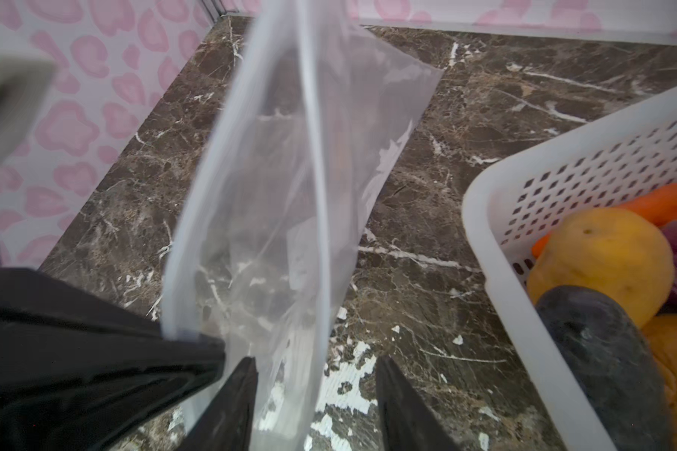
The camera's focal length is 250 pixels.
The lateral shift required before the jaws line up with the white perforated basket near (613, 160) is 0.202 m right.
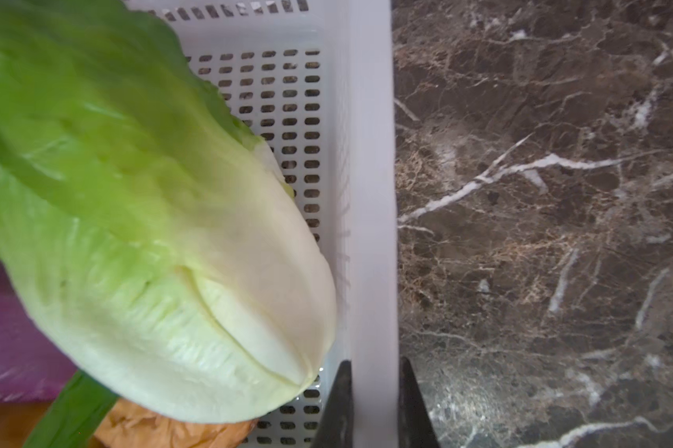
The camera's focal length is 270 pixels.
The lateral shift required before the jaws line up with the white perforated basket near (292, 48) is 0.050 m left.
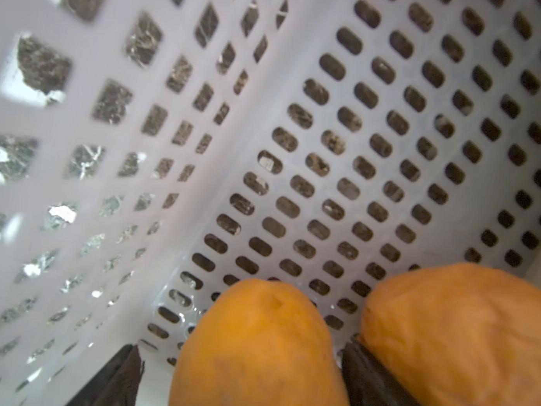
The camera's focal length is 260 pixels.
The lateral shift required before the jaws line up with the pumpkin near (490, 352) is 0.061 m right.
